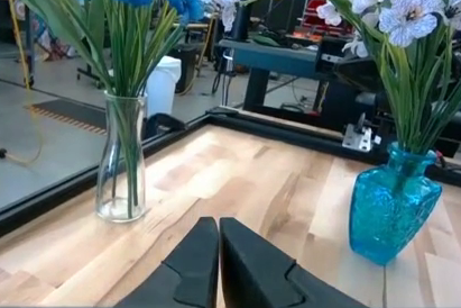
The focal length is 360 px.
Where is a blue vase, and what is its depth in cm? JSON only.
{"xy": [396, 195], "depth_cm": 36.4}
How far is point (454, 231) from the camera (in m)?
0.48
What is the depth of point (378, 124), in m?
0.71
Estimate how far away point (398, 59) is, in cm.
31.1
